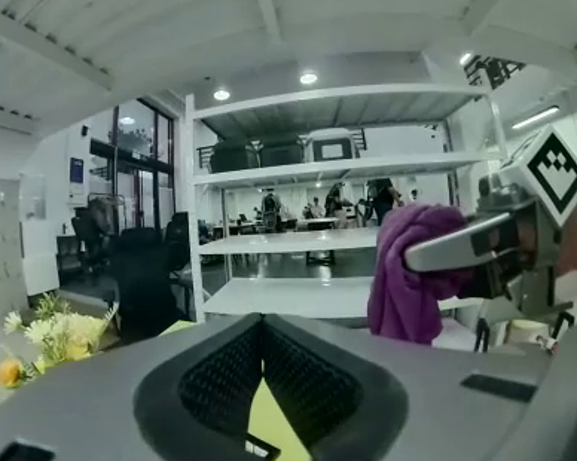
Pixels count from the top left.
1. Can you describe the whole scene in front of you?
My dark gripper fingers are in the foreground, with another gripper on the right holding a purple cloth and some flowers on the left. Behind them is a white metal shelving unit with a few cases on an upper shelf. Further back is a large indoor room with people, furniture and tall windows.
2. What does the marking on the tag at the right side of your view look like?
It is a blocky black-and-white square pattern, turned so that it looks like a diamond.
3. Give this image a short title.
Robot grippers in a bright workspace
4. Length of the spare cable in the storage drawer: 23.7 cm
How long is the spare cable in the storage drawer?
23.7 cm
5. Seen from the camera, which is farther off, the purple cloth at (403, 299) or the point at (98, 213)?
The farther one is the point at (98, 213).
